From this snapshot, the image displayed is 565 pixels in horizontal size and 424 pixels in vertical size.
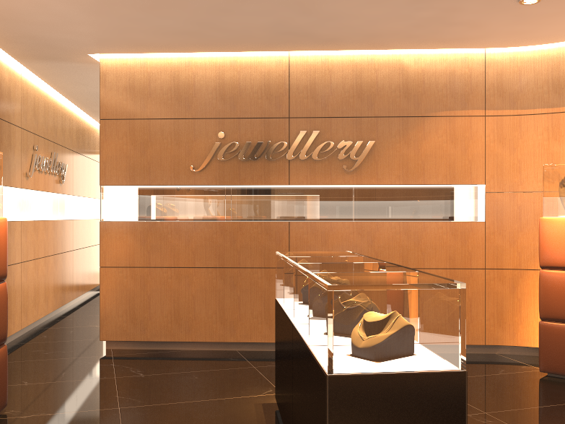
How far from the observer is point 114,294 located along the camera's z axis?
727 centimetres

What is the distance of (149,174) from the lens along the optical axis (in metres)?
7.24

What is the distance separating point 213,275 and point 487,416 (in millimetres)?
3435

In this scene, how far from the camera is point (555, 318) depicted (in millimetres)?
5871

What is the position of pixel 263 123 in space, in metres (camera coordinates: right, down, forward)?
(-0.22, -0.99, 7.13)

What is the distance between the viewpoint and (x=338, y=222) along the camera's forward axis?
705 cm

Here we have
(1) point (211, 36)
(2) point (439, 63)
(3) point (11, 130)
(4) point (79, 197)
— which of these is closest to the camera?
(1) point (211, 36)

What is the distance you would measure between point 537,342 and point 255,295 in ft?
10.1

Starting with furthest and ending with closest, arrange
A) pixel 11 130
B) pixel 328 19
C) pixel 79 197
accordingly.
pixel 79 197 > pixel 11 130 > pixel 328 19

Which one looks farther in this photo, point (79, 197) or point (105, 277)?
point (79, 197)

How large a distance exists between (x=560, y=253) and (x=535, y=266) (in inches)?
38.0

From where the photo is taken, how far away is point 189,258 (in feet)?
23.6

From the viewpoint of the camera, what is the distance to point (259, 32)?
248 inches

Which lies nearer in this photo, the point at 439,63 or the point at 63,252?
the point at 439,63

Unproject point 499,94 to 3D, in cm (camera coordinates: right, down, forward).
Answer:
(236, -128, 689)

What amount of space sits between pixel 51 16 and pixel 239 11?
172cm

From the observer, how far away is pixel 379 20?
5888mm

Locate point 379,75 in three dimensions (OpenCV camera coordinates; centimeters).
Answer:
(106, -150, 702)

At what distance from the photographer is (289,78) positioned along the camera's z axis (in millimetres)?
7109

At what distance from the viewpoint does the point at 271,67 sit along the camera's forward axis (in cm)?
713

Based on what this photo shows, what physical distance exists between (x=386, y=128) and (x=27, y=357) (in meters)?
4.59

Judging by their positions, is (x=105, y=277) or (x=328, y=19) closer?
(x=328, y=19)

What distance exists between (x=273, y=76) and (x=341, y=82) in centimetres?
76
